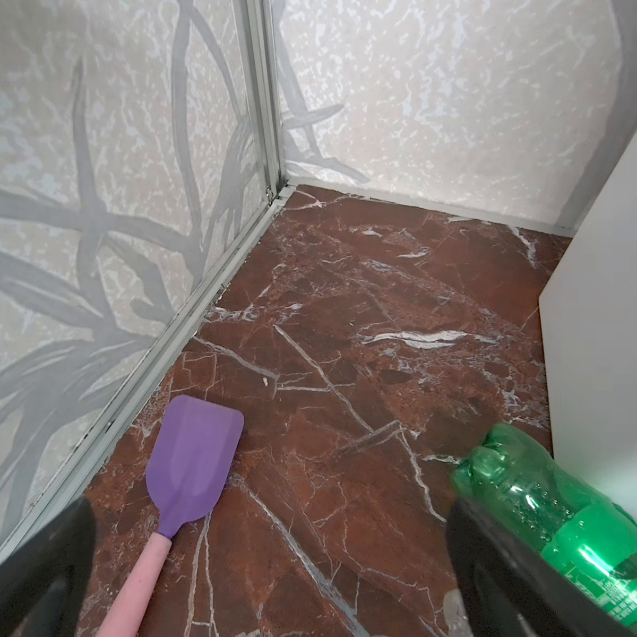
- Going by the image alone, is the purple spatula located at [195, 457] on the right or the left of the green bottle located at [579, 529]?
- Left
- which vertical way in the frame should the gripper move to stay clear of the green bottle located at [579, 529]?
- Up
